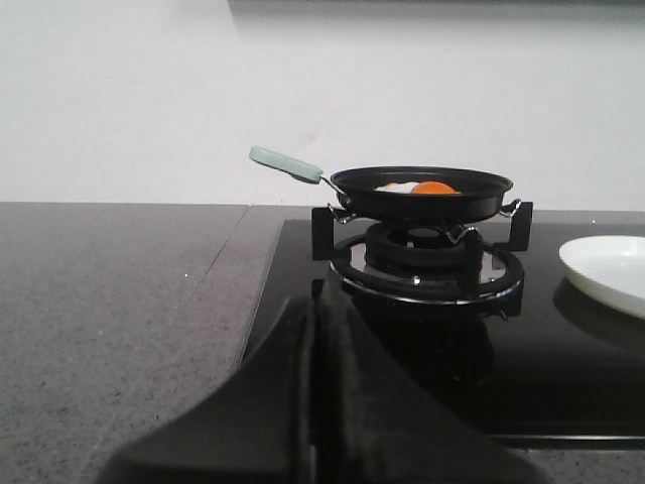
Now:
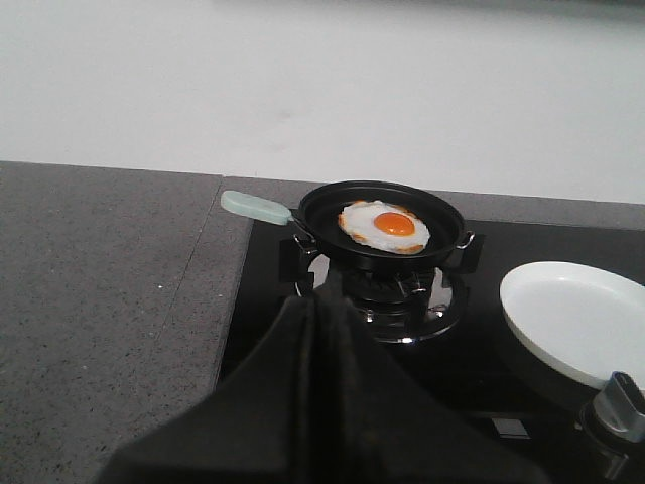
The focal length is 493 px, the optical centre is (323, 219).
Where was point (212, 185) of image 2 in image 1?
[238, 210]
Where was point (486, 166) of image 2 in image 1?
[519, 179]
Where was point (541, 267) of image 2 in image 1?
[601, 242]
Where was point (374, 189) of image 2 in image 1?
[406, 174]
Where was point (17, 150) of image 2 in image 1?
[47, 189]
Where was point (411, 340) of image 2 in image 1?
[466, 302]
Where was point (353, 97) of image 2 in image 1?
[376, 114]
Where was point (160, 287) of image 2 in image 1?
[186, 275]
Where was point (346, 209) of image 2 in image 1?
[379, 187]
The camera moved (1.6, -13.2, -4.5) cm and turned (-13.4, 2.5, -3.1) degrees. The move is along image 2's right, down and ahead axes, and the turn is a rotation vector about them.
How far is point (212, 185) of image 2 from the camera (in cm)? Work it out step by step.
In image 1: (238, 210)
Lens distortion: small
Without the rotation = (238, 210) rotated by (13.4, -2.5, 3.1) degrees = (216, 86)
Shift in y = 86 - 185 = -99 px
Pixels from centre = 86 - 219 = -133 px
Depth = (focal length * move down - pixels from centre * move ahead) / shift = (493 * (-13.2) - (-133) * (-4.5)) / (-99) = (-6507.6 - 598.5) / (-99) = -7106.1 / (-99) = 71.8 cm
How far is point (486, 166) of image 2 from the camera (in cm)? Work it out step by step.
In image 1: (519, 179)
Lens distortion: small
Without the rotation = (519, 179) rotated by (13.4, -2.5, 3.1) degrees = (508, 71)
Shift in y = 71 - 166 = -95 px
Pixels from centre = 71 - 219 = -148 px
Depth = (focal length * move down - pixels from centre * move ahead) / shift = (493 * (-13.2) - (-148) * (-4.5)) / (-95) = (-6507.6 - 666) / (-95) = -7173.6 / (-95) = 75.5 cm
